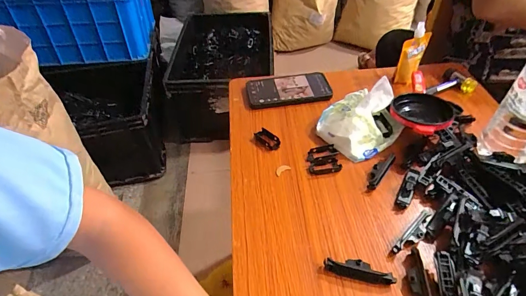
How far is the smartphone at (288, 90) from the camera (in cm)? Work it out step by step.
Edge pixels: (245, 95), (329, 85)
Physical span parallel to the image plane ≈ 16.6 cm
Span in pixels = √((329 − 245)² + (95 − 85)²) = 85 px
Focal length ≈ 330 px
Distance = focal length × physical span / span in pixels = 330 × 16.6 / 85 = 64.4 cm
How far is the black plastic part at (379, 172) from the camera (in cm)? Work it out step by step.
Edge pixels: (393, 153), (368, 190)
Physical span parallel to the image plane ≈ 6.7 cm
Span in pixels = √((393 − 368)² + (190 − 153)²) = 45 px
Distance = focal length × physical span / span in pixels = 330 × 6.7 / 45 = 49.1 cm
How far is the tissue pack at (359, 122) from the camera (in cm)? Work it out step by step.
Edge pixels: (315, 133), (393, 94)
Physical span parallel to the image plane ≈ 14.0 cm
Span in pixels = √((393 − 315)² + (133 − 94)²) = 87 px
Distance = focal length × physical span / span in pixels = 330 × 14.0 / 87 = 53.1 cm
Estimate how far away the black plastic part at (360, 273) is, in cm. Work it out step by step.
Edge pixels: (323, 261), (396, 279)
Physical span parallel to the image plane ≈ 8.9 cm
Span in pixels = √((396 − 323)² + (279 − 261)²) = 75 px
Distance = focal length × physical span / span in pixels = 330 × 8.9 / 75 = 39.2 cm
